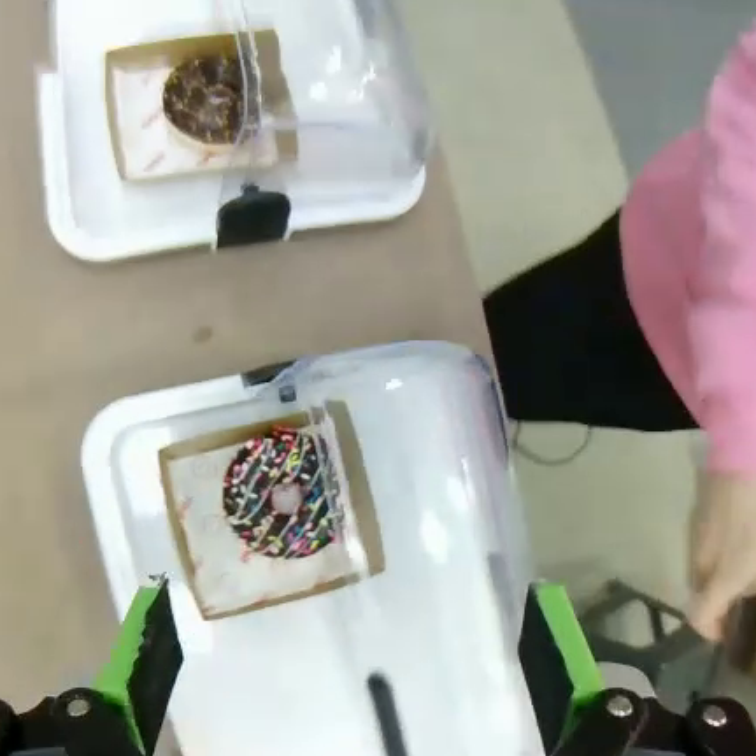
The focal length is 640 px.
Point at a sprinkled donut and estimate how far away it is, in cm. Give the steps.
Pixel: (274, 502)
Edges: (279, 427), (279, 558)
Size in the image = 558 - 427 = 131 px
Physical size ≈ 9.5 cm
Depth = focal length · physical size / size in the image = 640 · 9.5 / 131 = 46.4 cm
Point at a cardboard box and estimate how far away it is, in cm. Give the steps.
Pixel: (232, 581)
Edges: (173, 537), (367, 487)
Size in the image = √((367 - 173)² + (537 - 487)²) = 200 px
Physical size ≈ 14.9 cm
Depth = focal length · physical size / size in the image = 640 · 14.9 / 200 = 47.7 cm
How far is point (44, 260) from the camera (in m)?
0.457
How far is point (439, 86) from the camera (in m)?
1.586
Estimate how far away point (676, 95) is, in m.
1.822
